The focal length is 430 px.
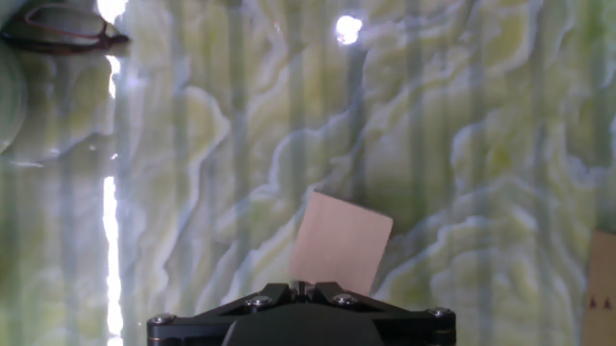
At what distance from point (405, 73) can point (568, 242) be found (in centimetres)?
15.5

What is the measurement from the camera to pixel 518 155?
28.9cm

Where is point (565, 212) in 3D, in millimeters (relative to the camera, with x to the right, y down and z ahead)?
(168, 29, 288)

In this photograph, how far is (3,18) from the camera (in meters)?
0.263

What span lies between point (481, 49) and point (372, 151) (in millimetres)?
99

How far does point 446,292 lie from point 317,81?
0.165m

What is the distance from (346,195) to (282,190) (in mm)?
43

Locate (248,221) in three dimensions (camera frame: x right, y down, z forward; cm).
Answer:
(-4.2, 3.6, 29.4)

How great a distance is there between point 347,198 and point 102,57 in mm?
191

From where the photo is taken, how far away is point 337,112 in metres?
0.292

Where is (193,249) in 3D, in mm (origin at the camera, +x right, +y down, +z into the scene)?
(-79, 55, 295)

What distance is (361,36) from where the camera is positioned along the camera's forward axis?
0.957ft

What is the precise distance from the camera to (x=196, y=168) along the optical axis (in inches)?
11.59

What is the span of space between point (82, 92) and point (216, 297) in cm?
16.6

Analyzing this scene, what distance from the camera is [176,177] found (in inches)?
11.61

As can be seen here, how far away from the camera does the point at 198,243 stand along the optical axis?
0.295 metres

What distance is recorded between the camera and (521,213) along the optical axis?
289mm

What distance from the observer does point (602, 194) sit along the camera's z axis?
288 millimetres
